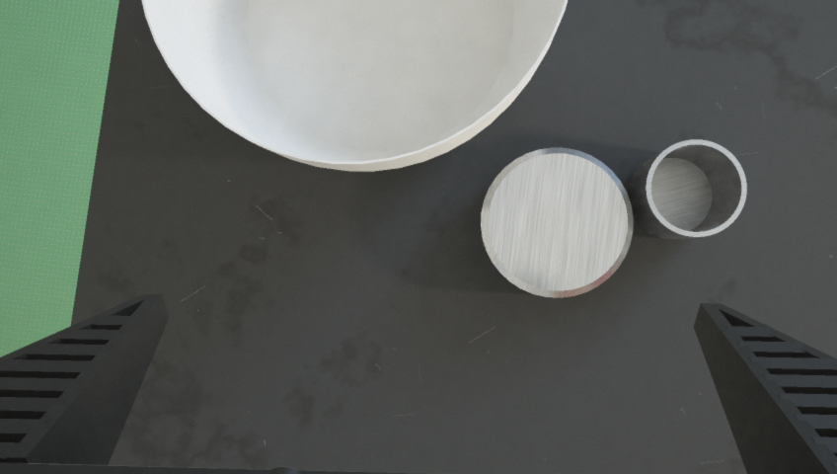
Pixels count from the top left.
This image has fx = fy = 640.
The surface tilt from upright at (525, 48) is 22°.
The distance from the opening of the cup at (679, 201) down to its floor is 4 centimetres.
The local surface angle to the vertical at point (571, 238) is 90°.
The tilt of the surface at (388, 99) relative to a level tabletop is 0°.
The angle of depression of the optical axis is 85°.
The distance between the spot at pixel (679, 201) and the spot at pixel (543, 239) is 9 centimetres.
